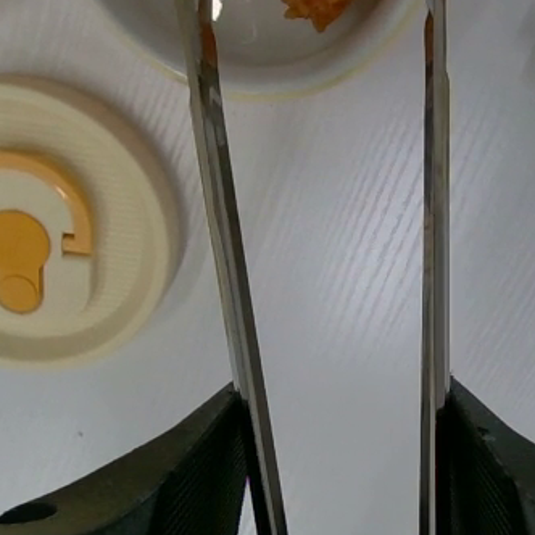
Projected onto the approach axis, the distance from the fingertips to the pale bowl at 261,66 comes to 10.6 cm.
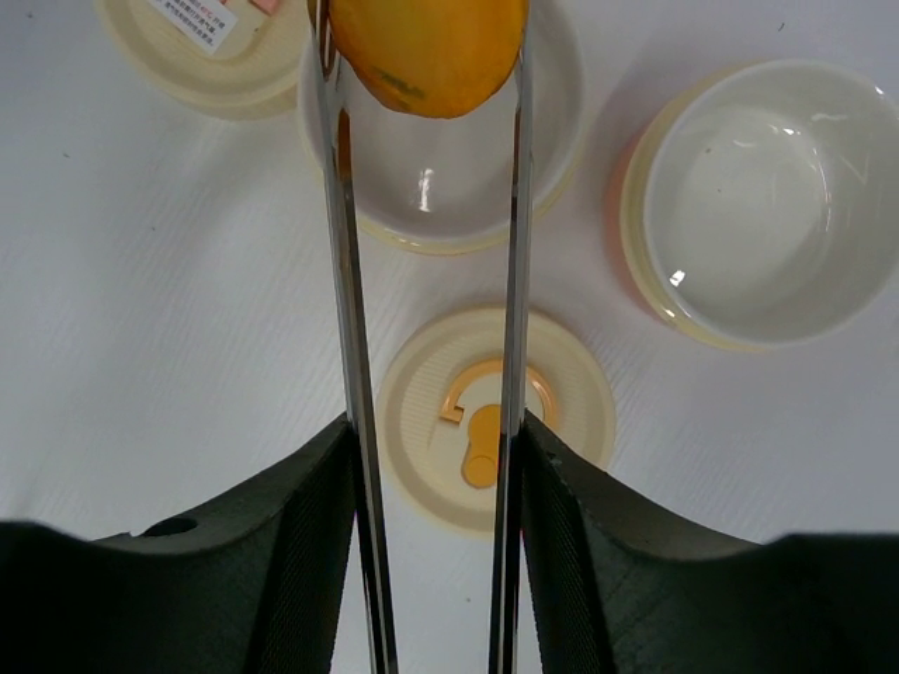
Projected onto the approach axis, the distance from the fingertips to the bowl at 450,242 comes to 8.8 cm.
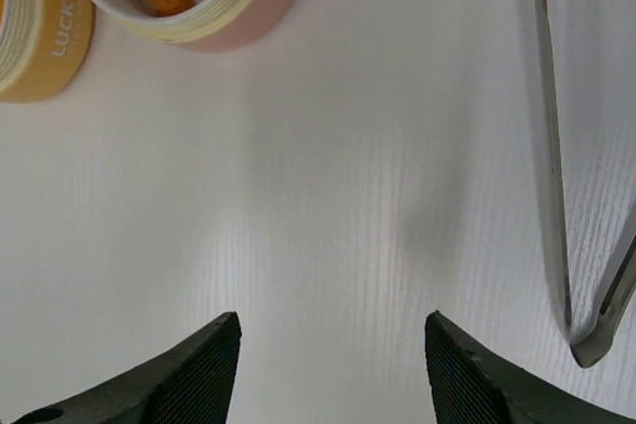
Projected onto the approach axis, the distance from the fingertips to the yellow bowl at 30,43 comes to 17.2 cm.
